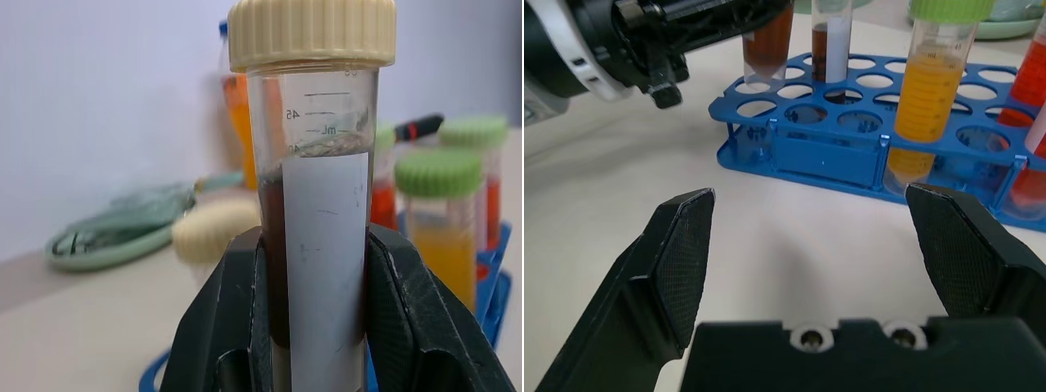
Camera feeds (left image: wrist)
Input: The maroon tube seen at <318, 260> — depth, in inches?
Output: 3 inches
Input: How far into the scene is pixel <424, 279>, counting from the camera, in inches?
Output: 3 inches
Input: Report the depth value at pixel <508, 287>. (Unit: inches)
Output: 9 inches
